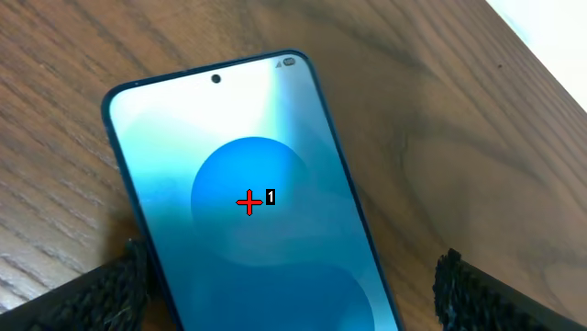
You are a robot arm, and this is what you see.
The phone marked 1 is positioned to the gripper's left.
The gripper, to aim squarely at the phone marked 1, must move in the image up.
